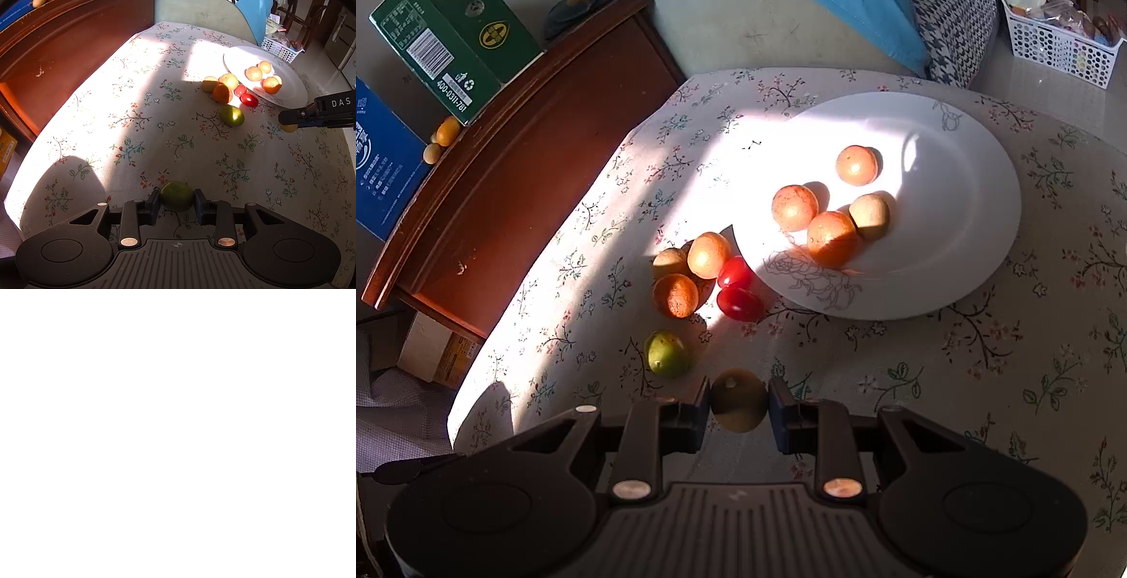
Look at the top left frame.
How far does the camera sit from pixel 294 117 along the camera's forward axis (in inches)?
6.18

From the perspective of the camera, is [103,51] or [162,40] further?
[162,40]

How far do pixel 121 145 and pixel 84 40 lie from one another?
209 millimetres

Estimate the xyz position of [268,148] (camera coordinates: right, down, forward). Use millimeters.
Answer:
(127, -8, 211)

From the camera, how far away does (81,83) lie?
249mm

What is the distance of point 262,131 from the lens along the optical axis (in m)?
0.226

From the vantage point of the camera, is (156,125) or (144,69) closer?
(156,125)

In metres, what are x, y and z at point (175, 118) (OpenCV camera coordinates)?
(-0.005, -0.048, 0.223)

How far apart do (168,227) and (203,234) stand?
3.7cm

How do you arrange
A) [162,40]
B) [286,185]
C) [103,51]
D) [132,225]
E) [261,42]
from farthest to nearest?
[261,42] → [162,40] → [103,51] → [286,185] → [132,225]

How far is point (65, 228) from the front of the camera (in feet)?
0.199

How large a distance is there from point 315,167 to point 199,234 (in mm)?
217

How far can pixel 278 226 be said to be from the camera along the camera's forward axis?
6.4cm

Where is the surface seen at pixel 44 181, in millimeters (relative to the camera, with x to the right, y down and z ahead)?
(-175, 36, 161)

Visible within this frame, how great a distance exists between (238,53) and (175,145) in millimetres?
278

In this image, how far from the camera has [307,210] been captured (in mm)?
170

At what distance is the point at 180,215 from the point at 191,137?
0.319ft

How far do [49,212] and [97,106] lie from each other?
0.166 m

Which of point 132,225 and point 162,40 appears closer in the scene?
point 132,225

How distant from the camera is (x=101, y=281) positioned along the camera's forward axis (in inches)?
1.46

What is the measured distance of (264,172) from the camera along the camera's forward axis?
0.193 metres

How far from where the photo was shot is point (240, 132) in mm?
221

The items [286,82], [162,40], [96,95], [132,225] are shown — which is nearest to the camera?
[132,225]
